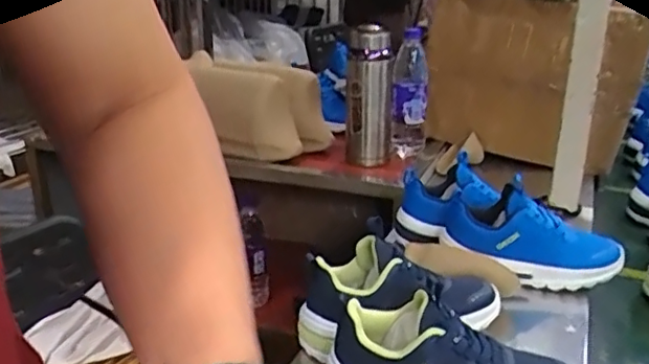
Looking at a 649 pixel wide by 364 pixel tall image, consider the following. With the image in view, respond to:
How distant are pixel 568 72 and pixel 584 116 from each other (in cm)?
10.2

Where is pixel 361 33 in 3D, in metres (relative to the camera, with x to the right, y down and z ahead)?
(0.062, -0.248, 1.049)

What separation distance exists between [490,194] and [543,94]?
319mm

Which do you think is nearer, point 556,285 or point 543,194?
point 556,285

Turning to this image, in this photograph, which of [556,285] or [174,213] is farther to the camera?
[556,285]

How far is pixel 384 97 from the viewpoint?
1.070 meters

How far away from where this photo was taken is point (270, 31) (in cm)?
279.2

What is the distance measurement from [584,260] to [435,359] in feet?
1.068

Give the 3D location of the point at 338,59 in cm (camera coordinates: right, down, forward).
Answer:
(3.0, -26.4, 134.4)

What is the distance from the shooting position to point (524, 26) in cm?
110.3

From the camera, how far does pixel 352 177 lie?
1125 millimetres

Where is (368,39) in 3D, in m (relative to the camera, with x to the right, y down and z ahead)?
(0.073, -0.235, 1.029)

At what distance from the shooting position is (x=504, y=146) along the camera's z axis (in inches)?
44.46

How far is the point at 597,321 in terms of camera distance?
0.740 metres

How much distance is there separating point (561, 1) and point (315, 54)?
1.149m

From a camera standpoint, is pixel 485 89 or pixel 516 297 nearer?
pixel 516 297

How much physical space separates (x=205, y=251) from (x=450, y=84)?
3.107 feet

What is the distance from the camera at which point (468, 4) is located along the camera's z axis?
1.115 meters

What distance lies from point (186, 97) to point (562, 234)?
572 millimetres

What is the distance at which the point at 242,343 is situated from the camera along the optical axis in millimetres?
254

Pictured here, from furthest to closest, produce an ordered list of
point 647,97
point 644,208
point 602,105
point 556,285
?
point 647,97, point 602,105, point 644,208, point 556,285

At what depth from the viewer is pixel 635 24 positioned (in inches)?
38.99

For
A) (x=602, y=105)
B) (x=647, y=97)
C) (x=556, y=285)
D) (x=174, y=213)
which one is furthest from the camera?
(x=647, y=97)
